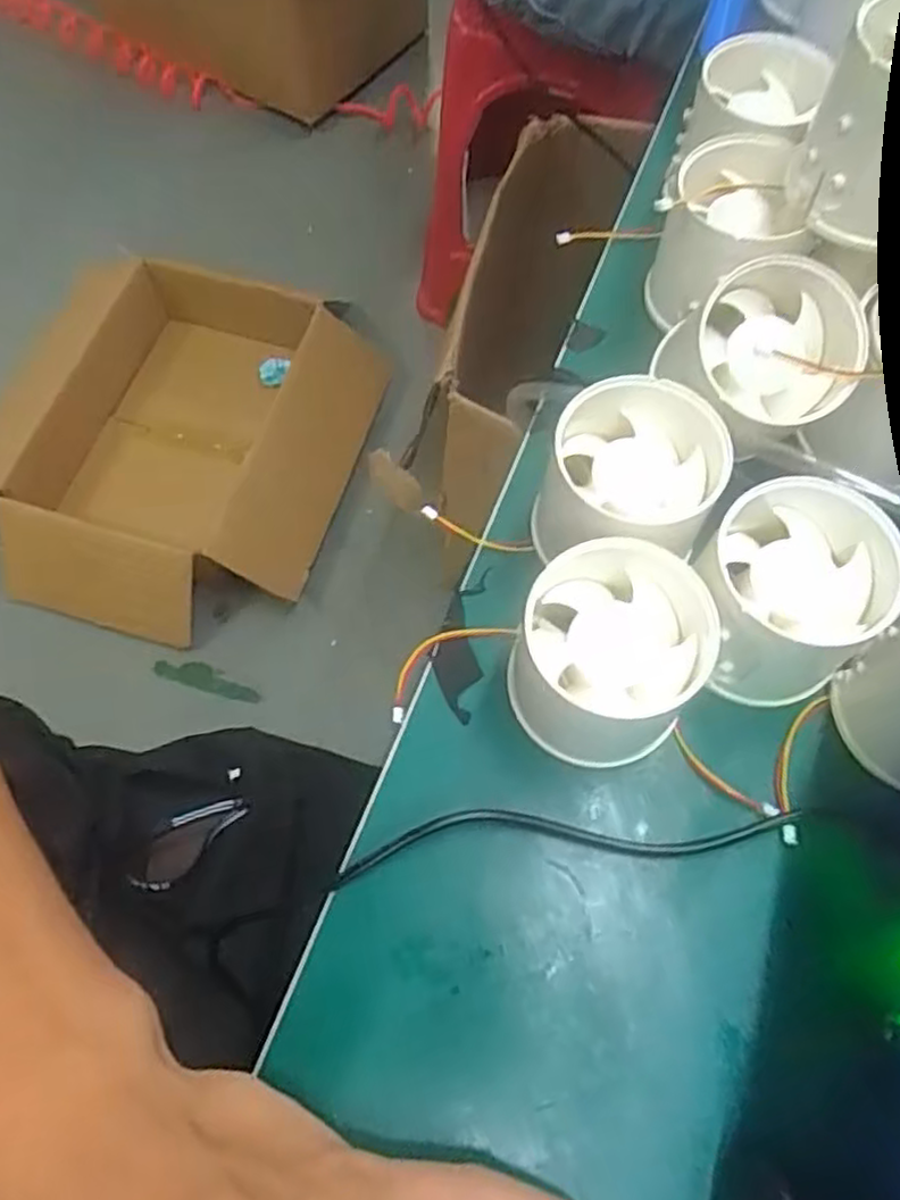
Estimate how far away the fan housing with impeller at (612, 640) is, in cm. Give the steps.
Edges: (612, 537), (612, 767)
True span ≈ 6.8 cm
Span in the image = 767 - 537 = 230 px
Focal length ≈ 810 px
Distance from the camera = focal length · true span / span in the image = 810 · 6.8 / 230 = 23.9 cm
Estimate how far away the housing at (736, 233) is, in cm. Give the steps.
Edges: (789, 142), (661, 331)
True span ≈ 8.4 cm
Span in the image = √((789 - 661)² + (331 - 142)²) = 228 px
Distance from the camera = focal length · true span / span in the image = 810 · 8.4 / 228 = 29.8 cm
